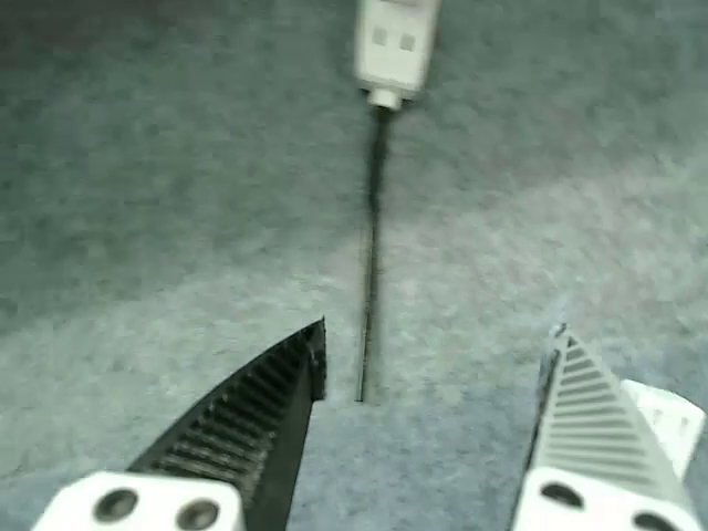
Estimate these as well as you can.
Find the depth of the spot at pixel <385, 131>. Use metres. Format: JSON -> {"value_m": 0.236}
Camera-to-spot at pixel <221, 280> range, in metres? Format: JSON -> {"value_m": 0.243}
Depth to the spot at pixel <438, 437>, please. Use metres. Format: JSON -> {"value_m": 0.241}
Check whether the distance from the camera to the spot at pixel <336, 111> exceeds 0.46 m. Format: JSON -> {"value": false}
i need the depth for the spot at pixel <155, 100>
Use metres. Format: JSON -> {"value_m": 0.241}
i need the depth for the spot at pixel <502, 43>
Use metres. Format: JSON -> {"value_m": 0.230}
